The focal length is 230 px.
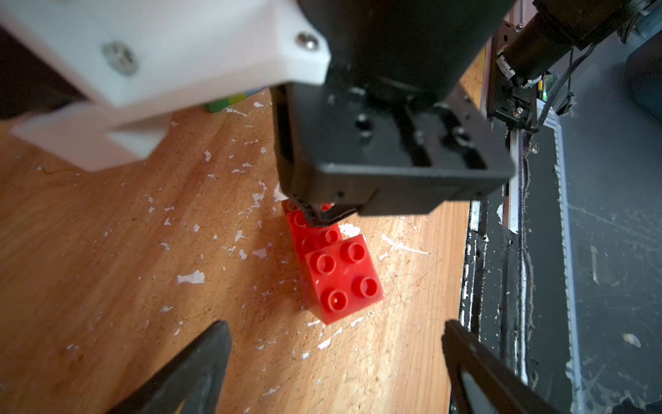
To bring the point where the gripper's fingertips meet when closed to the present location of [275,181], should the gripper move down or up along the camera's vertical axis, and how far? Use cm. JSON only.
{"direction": "up", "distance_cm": 6.3}

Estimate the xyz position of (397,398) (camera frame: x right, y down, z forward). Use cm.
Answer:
(4.3, 12.6, 15.8)

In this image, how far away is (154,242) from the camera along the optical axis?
14.0 centimetres

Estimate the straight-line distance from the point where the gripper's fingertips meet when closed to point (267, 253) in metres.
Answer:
0.08

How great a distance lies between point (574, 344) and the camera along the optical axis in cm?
19.9

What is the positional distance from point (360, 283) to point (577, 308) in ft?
0.77

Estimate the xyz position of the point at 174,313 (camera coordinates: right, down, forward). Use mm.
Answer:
(-94, 62, 136)

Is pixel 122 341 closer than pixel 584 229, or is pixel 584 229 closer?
pixel 122 341

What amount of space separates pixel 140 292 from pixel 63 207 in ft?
0.21

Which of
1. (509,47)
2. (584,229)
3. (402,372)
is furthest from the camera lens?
(509,47)

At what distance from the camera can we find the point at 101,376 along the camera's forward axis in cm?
12.4

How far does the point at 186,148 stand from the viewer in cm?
15.3

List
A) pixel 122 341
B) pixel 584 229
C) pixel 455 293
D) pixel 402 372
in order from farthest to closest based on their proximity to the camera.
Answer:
pixel 584 229
pixel 455 293
pixel 402 372
pixel 122 341

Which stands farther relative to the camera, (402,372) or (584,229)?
(584,229)

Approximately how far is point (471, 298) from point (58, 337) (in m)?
0.26

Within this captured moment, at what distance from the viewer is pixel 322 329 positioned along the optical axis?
0.505ft

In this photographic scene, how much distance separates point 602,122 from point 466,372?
0.35 metres

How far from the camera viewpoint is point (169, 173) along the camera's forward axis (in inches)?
5.82

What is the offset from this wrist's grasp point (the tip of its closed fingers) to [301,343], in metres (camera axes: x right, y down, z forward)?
(-0.021, 0.036, 0.054)

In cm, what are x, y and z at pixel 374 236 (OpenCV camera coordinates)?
(3.1, 2.5, 17.4)

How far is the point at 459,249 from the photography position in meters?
0.19

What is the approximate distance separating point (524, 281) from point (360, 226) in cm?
15.5

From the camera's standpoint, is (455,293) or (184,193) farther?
(455,293)

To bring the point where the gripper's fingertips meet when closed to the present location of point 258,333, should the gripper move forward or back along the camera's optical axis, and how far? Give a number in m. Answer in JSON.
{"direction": "forward", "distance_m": 0.050}

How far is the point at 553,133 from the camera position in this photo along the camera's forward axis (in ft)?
0.80

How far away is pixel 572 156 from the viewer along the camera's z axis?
0.794 feet

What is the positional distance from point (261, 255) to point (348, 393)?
10.2 centimetres
